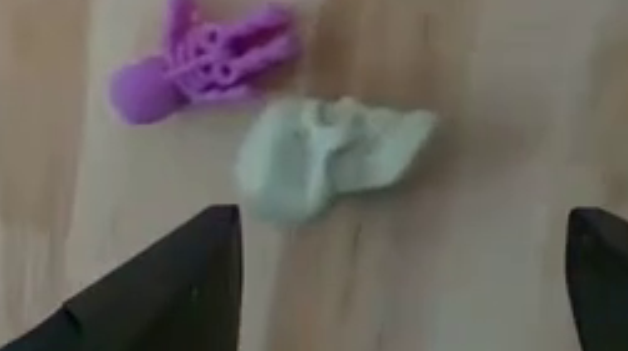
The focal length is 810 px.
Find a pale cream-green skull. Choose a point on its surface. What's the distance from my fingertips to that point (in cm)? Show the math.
Where the fingertips would meet: at (408, 242), depth ≈ 11.0 cm
Pale cream-green skull: at (330, 148), depth ≈ 13.4 cm
Forward = object depth - fingertip depth = 13.4 - 11.0 = 2.4 cm
Right of the fingertips ≈ -1.1 cm
Down from the fingertips ≈ -1.1 cm
Total distance = √(forward² + right² + down²) = √(2.4² + (-1.1)² + (-1.1)²) = 2.9 cm
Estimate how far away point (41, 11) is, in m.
0.156
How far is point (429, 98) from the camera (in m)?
0.142
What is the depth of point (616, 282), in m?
0.089
